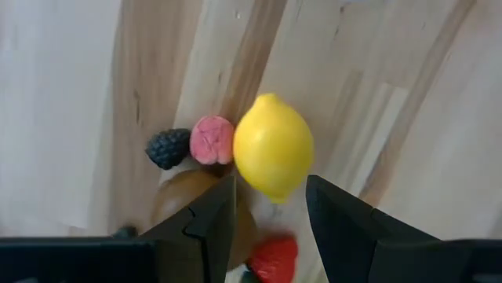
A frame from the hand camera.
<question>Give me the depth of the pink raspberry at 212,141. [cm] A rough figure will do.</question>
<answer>Approx. 15 cm.</answer>
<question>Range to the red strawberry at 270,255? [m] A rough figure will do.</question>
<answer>Approx. 0.17 m.</answer>
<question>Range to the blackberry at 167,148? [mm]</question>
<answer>Approx. 151 mm.</answer>
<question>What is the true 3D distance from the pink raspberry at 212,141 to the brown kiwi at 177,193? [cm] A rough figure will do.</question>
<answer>Approx. 3 cm.</answer>
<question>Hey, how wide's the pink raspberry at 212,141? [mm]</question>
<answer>Approx. 25 mm.</answer>
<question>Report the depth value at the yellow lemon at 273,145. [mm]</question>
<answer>Approx. 129 mm.</answer>
